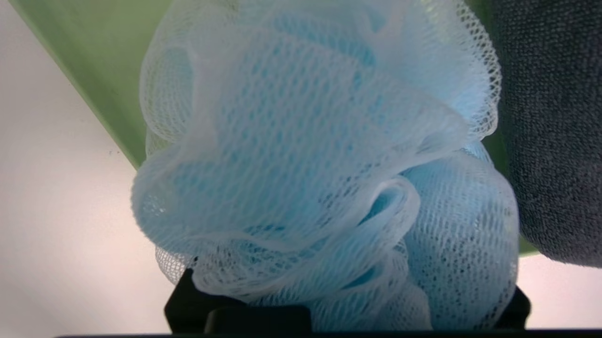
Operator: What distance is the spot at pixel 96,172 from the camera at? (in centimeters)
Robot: around 16.2 cm
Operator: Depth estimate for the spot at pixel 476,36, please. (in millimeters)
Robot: around 79 mm
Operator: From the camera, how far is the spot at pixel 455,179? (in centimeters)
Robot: around 8.0 cm
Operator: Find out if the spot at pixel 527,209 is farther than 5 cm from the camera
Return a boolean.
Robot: true
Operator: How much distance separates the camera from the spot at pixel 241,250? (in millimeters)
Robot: around 74 mm
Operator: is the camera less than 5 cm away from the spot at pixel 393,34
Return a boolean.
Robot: false
